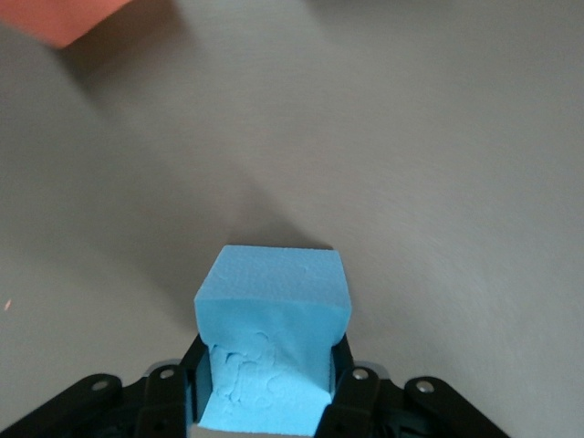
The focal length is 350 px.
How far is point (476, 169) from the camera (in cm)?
18.0
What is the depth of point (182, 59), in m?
0.17
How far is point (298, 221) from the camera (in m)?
0.18
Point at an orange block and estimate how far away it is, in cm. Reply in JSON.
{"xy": [57, 22], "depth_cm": 14.5}
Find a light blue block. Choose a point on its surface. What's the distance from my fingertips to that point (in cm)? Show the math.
Where the fingertips would meet: pixel (272, 356), depth ~ 16.4 cm
Light blue block: pixel (272, 306), depth ~ 12.6 cm
Forward = object depth - fingertip depth = 12.6 - 16.4 = -3.8 cm
Right of the fingertips ~ 0.2 cm
Down from the fingertips ~ -3.3 cm
Distance = sqrt(forward**2 + right**2 + down**2) = sqrt((-3.8)**2 + 0.2**2 + (-3.3)**2) = 5.0 cm
